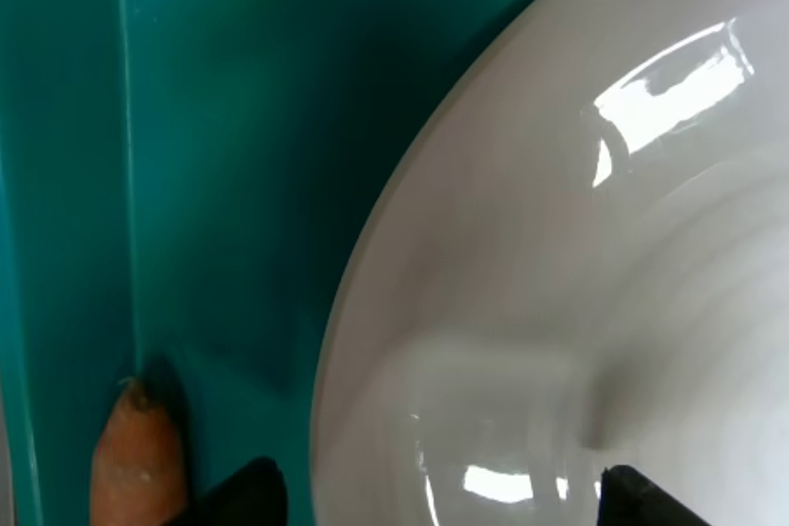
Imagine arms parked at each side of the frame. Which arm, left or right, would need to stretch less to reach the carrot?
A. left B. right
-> A
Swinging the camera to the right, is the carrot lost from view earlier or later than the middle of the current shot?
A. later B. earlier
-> B
